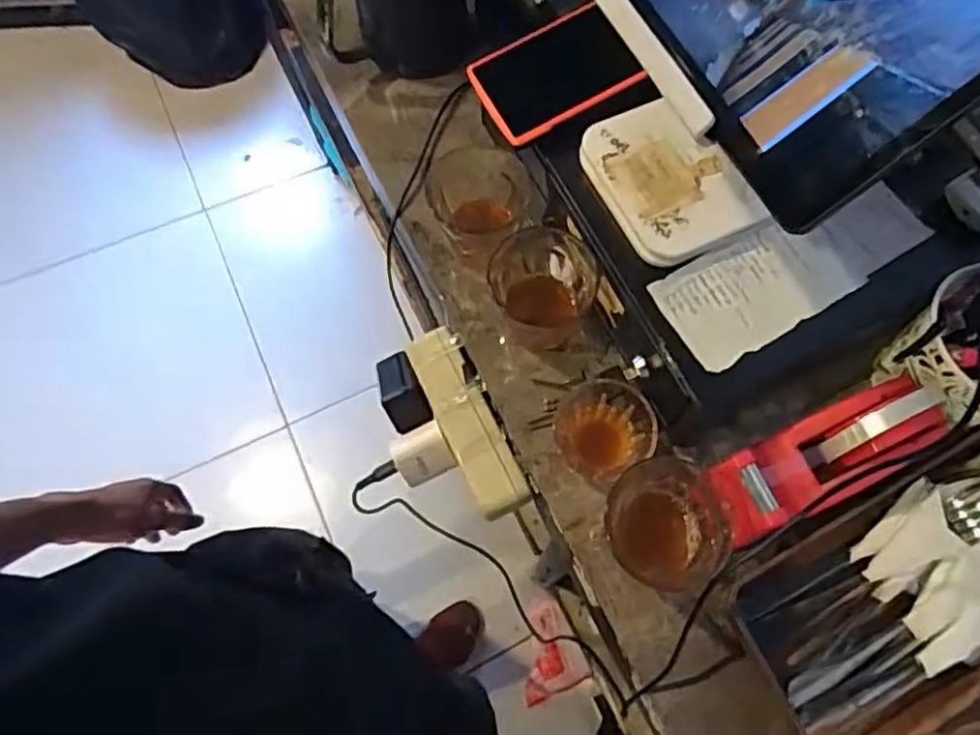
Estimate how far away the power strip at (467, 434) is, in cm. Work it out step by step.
Endpoints: (423, 334), (512, 511)
Real span ≈ 15.8 cm
Span in pixels = √((512 − 423)² + (511 − 334)²) = 198 px
Focal length ≈ 670 px
Distance = focal length × real span / span in pixels = 670 × 15.8 / 198 = 53.5 cm
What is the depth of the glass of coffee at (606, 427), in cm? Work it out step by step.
Endpoints: (562, 457), (647, 400)
Real span ≈ 7.2 cm
Span in pixels = √((647 − 562)² + (457 − 400)²) = 102 px
Distance = focal length × real span / span in pixels = 670 × 7.2 / 102 = 47.3 cm
